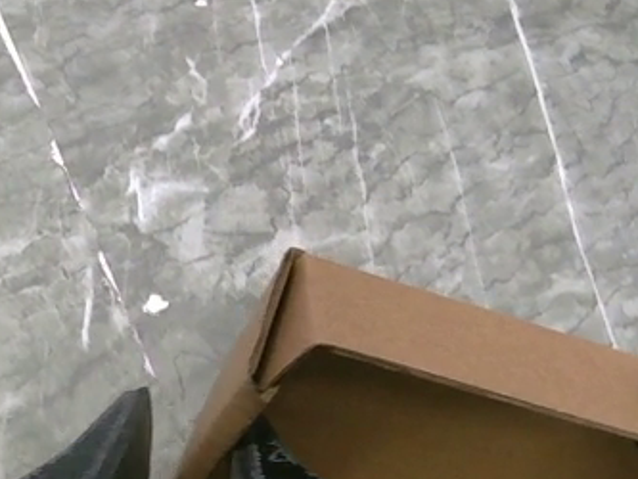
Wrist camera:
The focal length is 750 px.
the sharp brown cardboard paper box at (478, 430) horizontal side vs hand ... Right.
